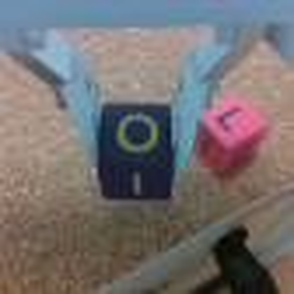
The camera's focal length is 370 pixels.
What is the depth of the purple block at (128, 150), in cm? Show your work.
True size: about 3.3 cm
Opposite edges: (99, 150), (169, 150)
Size in the image = 169 - 99 = 70 px
Depth = focal length * true size / size in the image = 370 * 3.3 / 70 = 17.4 cm
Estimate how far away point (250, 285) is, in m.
0.265
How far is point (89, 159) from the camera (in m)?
0.251
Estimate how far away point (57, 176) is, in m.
0.242
